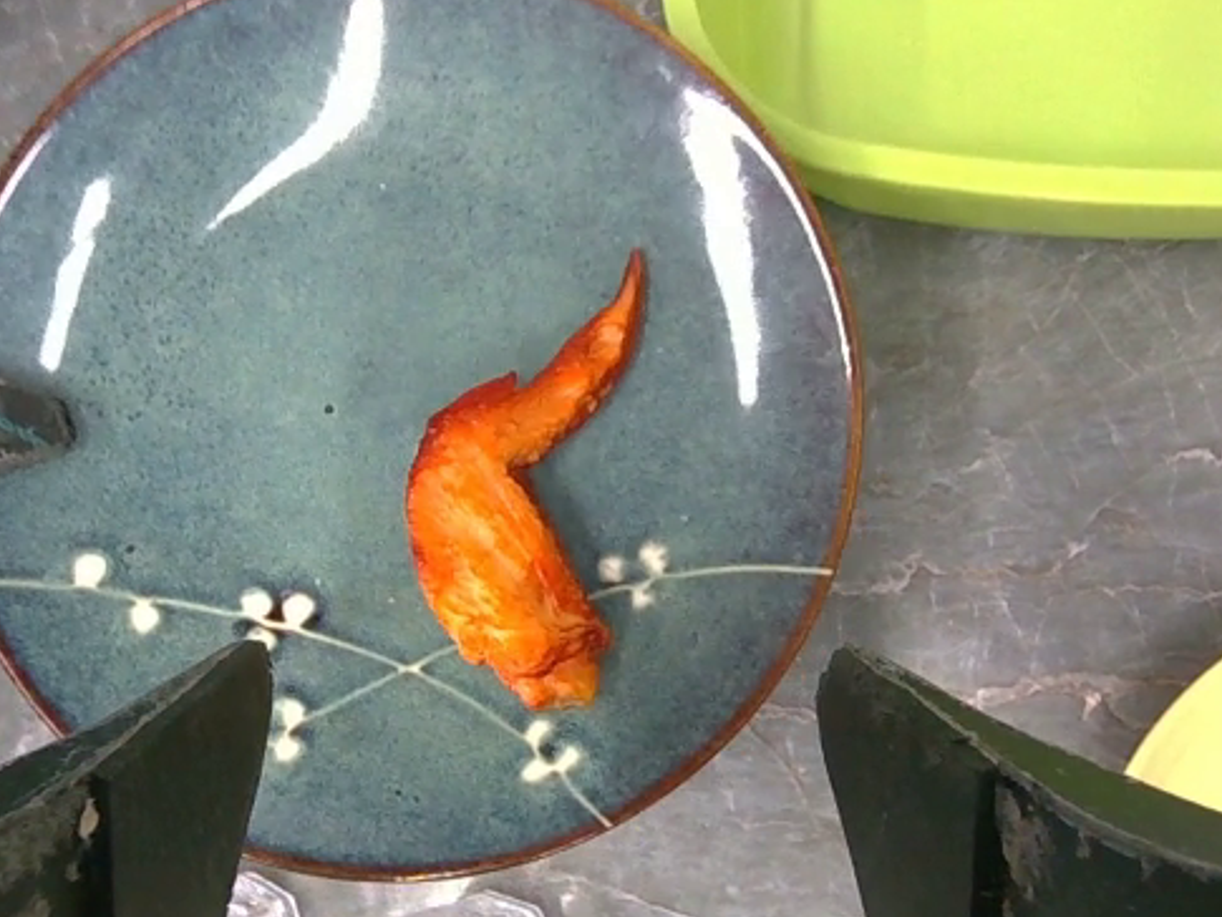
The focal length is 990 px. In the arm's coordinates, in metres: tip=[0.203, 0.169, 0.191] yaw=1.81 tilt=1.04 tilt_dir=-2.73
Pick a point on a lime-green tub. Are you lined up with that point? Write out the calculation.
Lime-green tub: pixel (1054, 89)
Going straight down, the gripper lands at: (647, 673)
Offset right in the image ~ 0.117 m
Offset up in the image ~ 0.179 m
Image right, in the arm's axes = (cos(yaw), sin(yaw)) = (cos(1.81), sin(1.81)) = (-0.237, 0.972)
Image up, in the arm's axes = (-sin(yaw), cos(yaw)) = (-0.972, -0.237)
Move = offset right * image right + offset up * image up = 0.117 * (-0.237, 0.972) + 0.179 * (-0.972, -0.237) = (-0.202, 0.071) m
Target = tip + move = (0.203, 0.169) + (-0.202, 0.071) = (0.001, 0.240) m
Distance to move = sqrt((-0.202)**2 + 0.071**2) = 0.214 m
Lined up (within 0.02 m)? 0.214 >= 0.02, so no
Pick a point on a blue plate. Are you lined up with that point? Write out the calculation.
Blue plate: pixel (338, 197)
Going straight down, the gripper lands at: (647, 673)
Offset right in the image ~ -0.066 m
Offset up in the image ~ 0.114 m
Image right, in the arm's axes = (cos(yaw), sin(yaw)) = (cos(1.81), sin(1.81)) = (-0.237, 0.972)
Image up, in the arm's axes = (-sin(yaw), cos(yaw)) = (-0.972, -0.237)
Move = offset right * image right + offset up * image up = -0.066 * (-0.237, 0.972) + 0.114 * (-0.972, -0.237) = (-0.095, -0.091) m
Target = tip + move = (0.203, 0.169) + (-0.095, -0.091) = (0.108, 0.078) m
Distance to move = sqrt((-0.095)**2 + (-0.091)**2) = 0.132 m
Lined up (within 0.02 m)? 0.132 >= 0.02, so no
